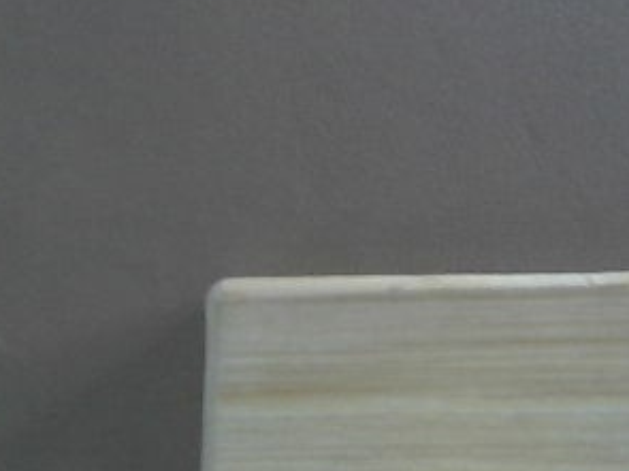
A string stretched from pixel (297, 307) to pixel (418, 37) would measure 0.06 metres.
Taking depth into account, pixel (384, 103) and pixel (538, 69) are 0.03 metres apart.
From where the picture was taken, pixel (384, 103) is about 0.19 metres away.
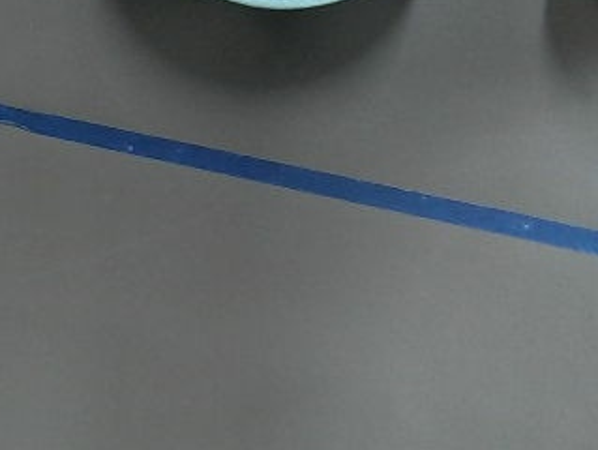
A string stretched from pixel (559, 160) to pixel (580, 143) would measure 0.01 metres.
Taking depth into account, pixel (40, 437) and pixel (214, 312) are 0.10 metres apart.
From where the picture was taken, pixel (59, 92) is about 0.37 metres away.
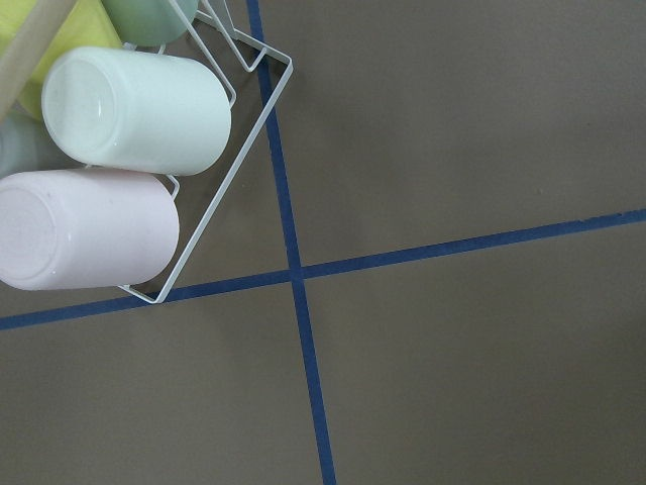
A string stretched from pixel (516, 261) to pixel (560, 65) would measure 0.17 metres.
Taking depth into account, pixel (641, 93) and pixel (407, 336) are 0.28 metres apart.
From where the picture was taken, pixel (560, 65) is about 0.39 metres away.
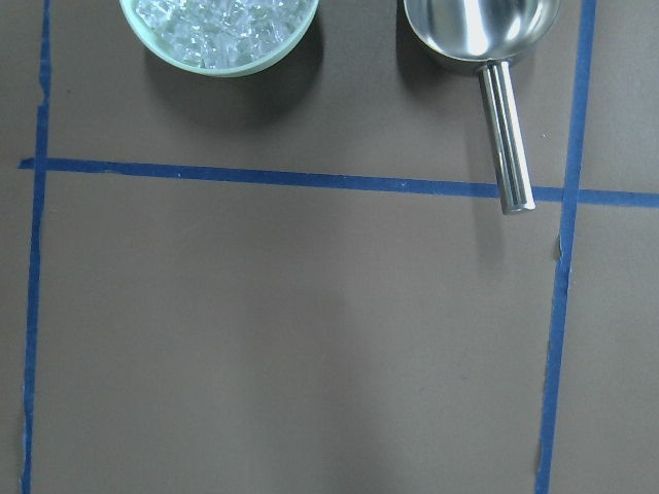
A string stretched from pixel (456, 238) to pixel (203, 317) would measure 0.20 metres.
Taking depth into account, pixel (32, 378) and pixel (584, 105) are 0.47 metres apart.
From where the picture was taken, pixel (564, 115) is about 0.34 metres away.
